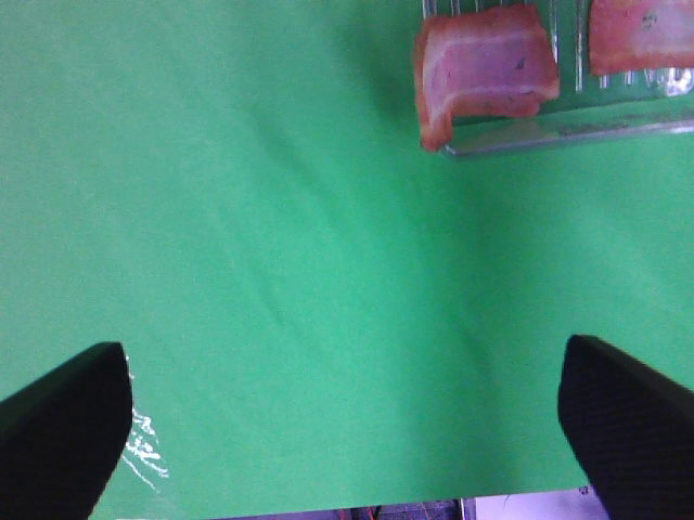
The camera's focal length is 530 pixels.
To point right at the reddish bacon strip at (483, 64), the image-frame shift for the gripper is up.
